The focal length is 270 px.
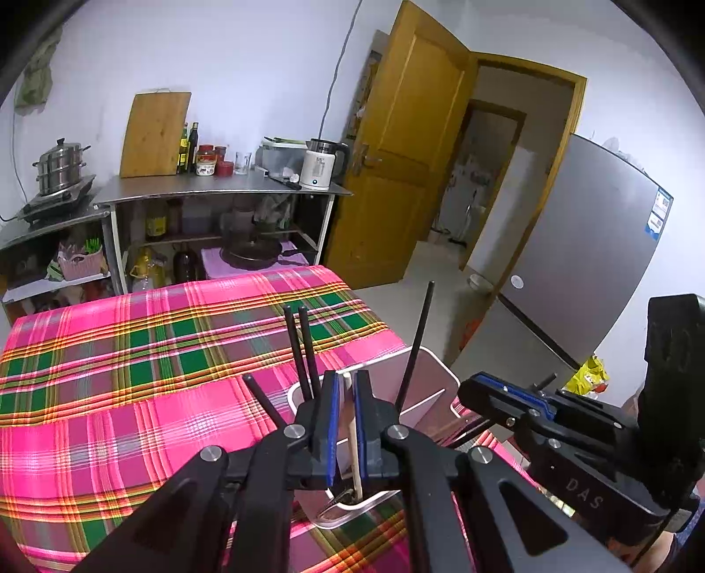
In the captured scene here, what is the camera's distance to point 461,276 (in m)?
2.786

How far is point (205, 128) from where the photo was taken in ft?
3.327

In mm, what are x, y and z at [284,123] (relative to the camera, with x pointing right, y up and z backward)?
(-366, 1050, -1246)

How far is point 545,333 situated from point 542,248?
1.079 ft

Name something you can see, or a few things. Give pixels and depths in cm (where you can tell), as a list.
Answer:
- wooden door (406,146): 137.7 cm
- pink plaid table (132,375): 26.8 cm
- light wooden chopstick (355,454)
- grey fridge (595,265)

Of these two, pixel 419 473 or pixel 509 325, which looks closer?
pixel 419 473

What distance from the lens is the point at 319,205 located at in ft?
4.826

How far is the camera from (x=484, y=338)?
1.109 metres

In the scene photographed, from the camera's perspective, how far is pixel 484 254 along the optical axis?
271.3 centimetres

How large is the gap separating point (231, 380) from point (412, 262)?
2553 mm

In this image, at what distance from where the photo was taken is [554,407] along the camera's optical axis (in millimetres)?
122

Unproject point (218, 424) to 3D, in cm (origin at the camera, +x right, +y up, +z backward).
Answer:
(-15.2, -13.5, -26.8)

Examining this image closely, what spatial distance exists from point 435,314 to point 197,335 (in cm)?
184.9

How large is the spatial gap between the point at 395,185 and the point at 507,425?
164.7cm

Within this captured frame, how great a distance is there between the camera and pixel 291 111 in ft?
3.984

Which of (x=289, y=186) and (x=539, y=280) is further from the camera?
(x=289, y=186)

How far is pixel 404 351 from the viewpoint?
0.251 m

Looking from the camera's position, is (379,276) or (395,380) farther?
(379,276)
